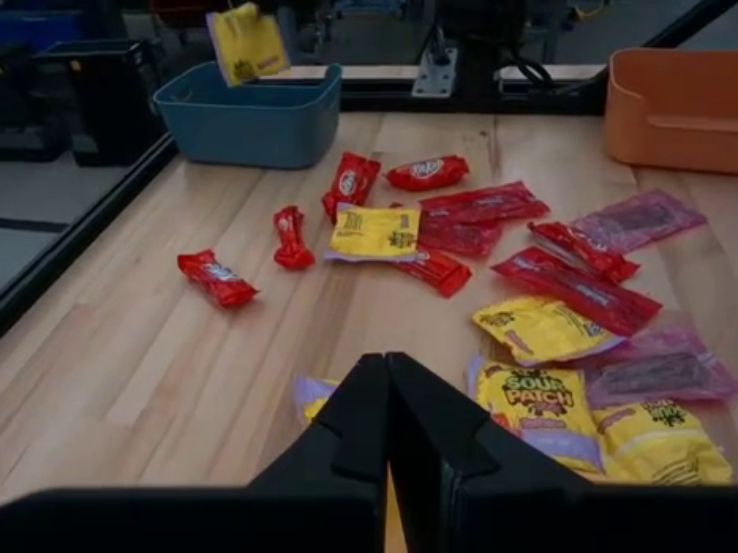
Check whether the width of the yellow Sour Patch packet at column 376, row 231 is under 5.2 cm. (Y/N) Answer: N
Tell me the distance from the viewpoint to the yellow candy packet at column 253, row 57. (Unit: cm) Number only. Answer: 56.3
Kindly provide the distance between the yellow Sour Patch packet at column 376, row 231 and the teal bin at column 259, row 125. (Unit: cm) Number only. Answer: 18.7
